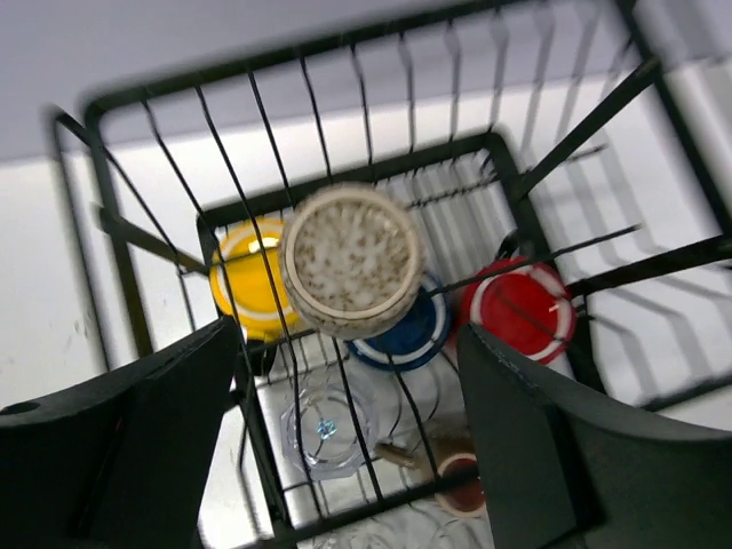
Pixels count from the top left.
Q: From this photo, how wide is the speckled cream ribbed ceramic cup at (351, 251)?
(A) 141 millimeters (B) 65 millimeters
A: B
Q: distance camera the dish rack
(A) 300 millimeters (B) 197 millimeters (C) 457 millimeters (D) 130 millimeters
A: C
